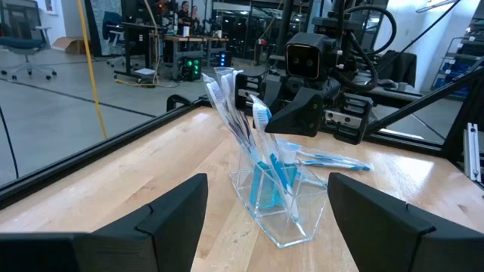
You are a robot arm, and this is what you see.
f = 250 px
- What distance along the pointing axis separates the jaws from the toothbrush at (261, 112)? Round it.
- 15 cm
